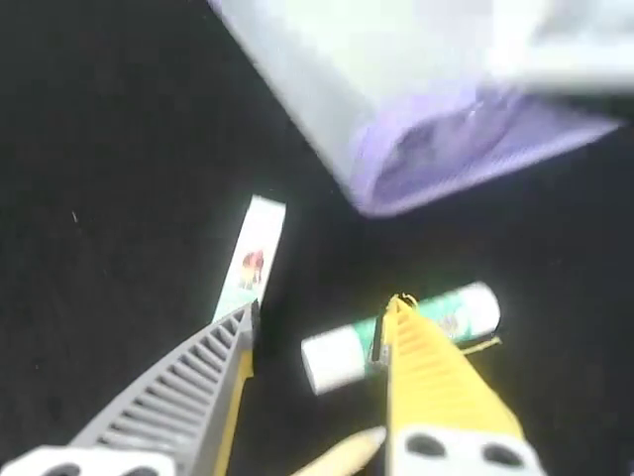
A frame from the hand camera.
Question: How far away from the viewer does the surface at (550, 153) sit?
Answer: 0.234 metres.

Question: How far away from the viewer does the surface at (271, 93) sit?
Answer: 0.244 metres.

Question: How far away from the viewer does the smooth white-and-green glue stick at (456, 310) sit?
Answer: 0.188 metres.

